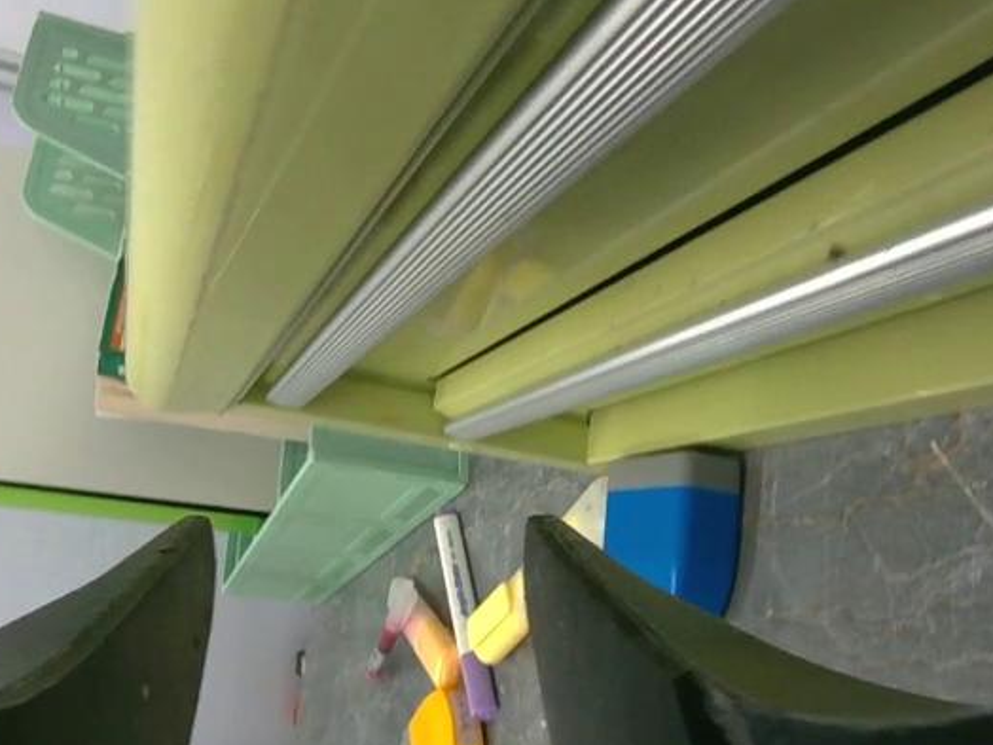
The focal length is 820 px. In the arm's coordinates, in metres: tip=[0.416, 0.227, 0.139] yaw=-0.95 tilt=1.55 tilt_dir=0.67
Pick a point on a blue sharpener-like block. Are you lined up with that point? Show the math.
Blue sharpener-like block: at (673, 507)
Where the gripper would land if it went straight down: (912, 624)
Error right in the image ≈ -0.042 m
Error up in the image ≈ 0.051 m
Image right, in the arm's axes = (cos(yaw), sin(yaw)) = (cos(-0.95), sin(-0.95)) = (0.582, -0.813)
Image up, in the arm's axes = (-sin(yaw), cos(yaw)) = (0.813, 0.582)
Move = error right × image right + error up × image up = -0.042 × (0.582, -0.813) + 0.051 × (0.813, 0.582) = (0.017, 0.064) m
New position = tip + move = (0.416, 0.227) + (0.017, 0.064) = (0.433, 0.291) m
Length of the move = √(0.017² + 0.064²) = 0.066 m
Lined up (within 0.02 m)? 0.066 ≥ 0.02, so no
